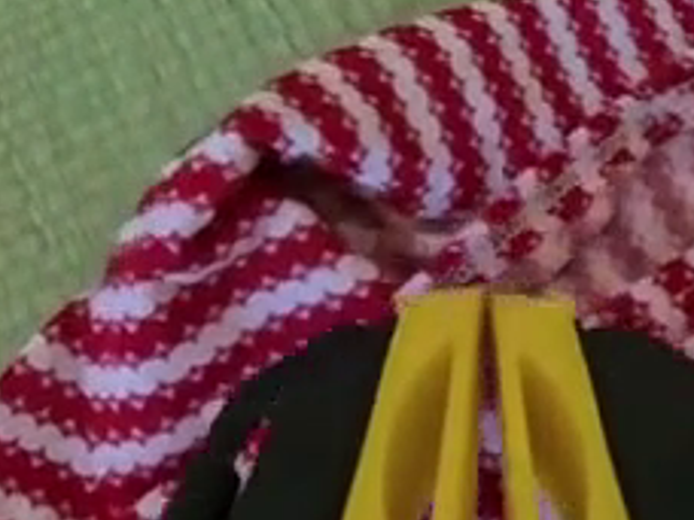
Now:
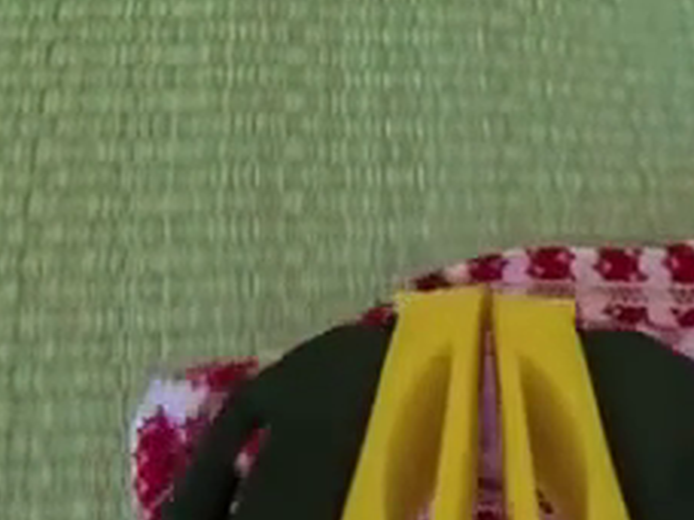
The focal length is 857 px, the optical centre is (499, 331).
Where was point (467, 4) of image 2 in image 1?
out of view
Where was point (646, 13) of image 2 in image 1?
[11, 35]
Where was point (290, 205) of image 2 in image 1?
out of view
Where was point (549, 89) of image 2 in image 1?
out of view
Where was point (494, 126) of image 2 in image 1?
out of view
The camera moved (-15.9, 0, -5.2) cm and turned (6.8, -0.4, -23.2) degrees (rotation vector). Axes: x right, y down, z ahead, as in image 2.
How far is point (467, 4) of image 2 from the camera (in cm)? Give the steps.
Match in image 1: out of view, so can't triangulate
Estimated depth ≈ 27.3 cm
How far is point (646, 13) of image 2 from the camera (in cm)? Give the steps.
Match in image 1: (11, 35)
Lens distortion: too large to triangulate
Estimated depth ≈ 29.6 cm
